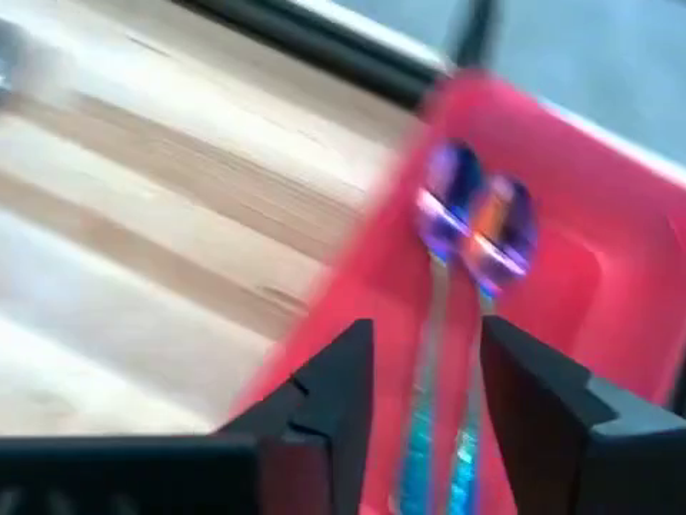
For the fingers to line up with the spoon at (496,251), the hand should shift 42 millimeters to the right.
In the pointing direction, the distance still to close between the jaws and the spoon at (496,251) is 114 millimeters.
